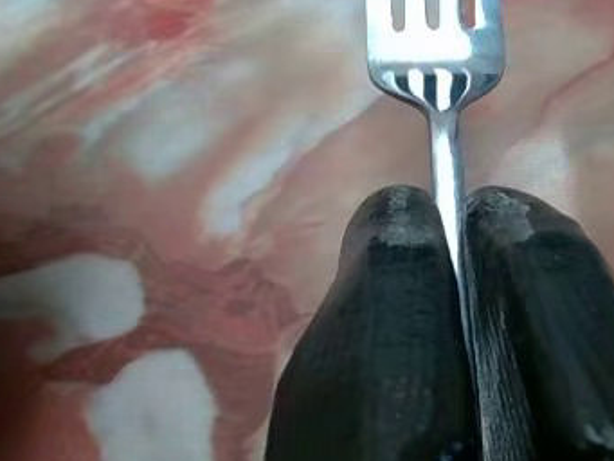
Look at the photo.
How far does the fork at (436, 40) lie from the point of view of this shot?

~14.6 centimetres

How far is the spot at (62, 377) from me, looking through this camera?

~12.3 centimetres

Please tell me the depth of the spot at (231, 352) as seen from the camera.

~12.1 centimetres

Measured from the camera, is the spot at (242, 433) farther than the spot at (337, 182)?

No

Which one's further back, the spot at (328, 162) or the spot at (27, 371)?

The spot at (328, 162)

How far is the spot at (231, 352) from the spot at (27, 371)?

~3.6 centimetres

